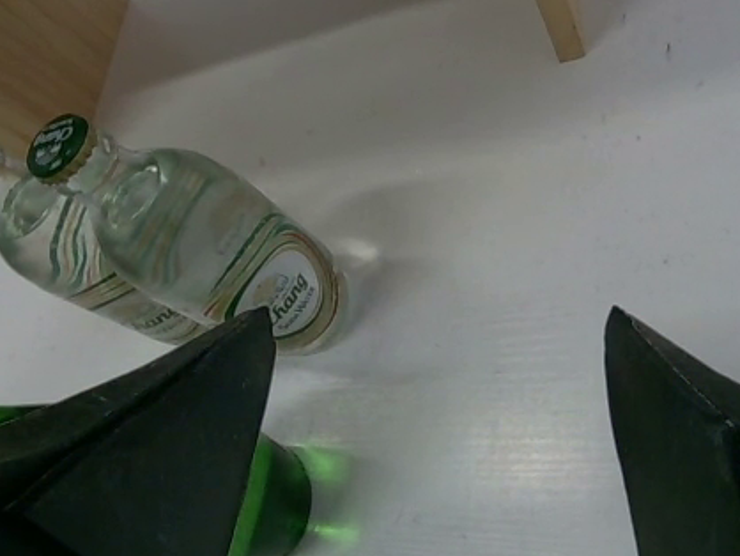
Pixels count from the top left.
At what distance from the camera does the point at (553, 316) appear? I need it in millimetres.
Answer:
Around 322 millimetres.
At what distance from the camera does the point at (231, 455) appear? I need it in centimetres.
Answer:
Looks like 13.0 centimetres.
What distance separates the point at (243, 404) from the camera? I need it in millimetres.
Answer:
The point at (243, 404) sits about 136 millimetres away.
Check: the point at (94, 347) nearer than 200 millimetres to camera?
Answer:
no
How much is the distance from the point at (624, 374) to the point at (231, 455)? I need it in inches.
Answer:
Best guess: 2.9 inches.
